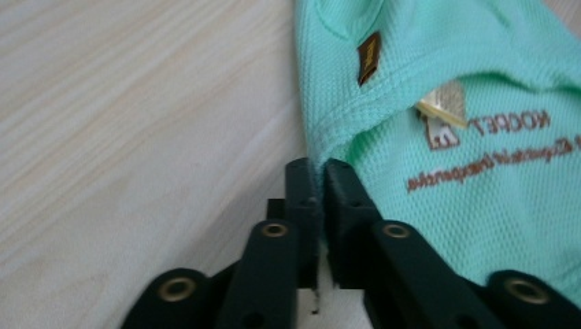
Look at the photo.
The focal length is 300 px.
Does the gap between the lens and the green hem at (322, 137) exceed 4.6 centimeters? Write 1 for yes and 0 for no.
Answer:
1
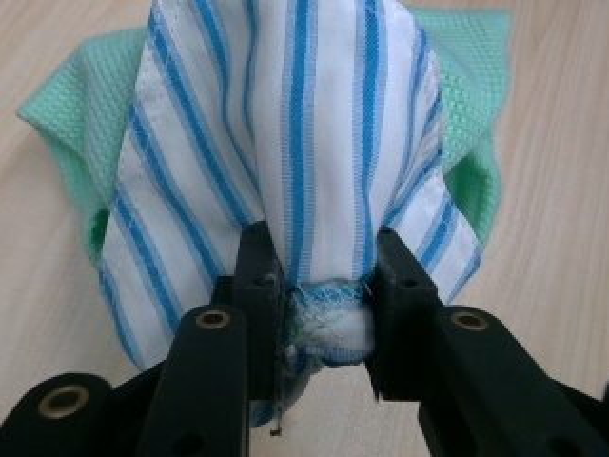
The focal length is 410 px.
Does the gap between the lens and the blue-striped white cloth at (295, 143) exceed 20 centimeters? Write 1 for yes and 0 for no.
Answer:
0
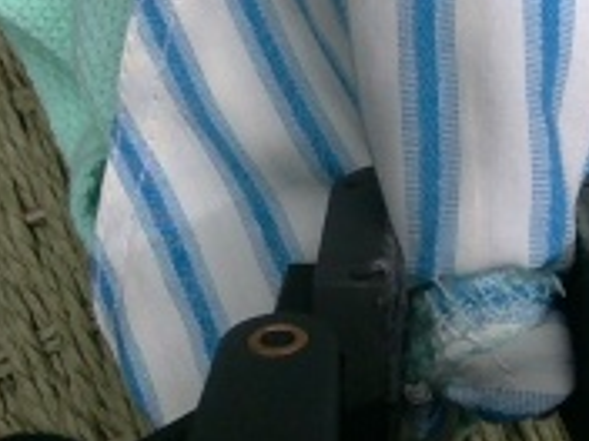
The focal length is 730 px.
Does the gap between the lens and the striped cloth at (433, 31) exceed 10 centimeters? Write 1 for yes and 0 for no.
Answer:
0
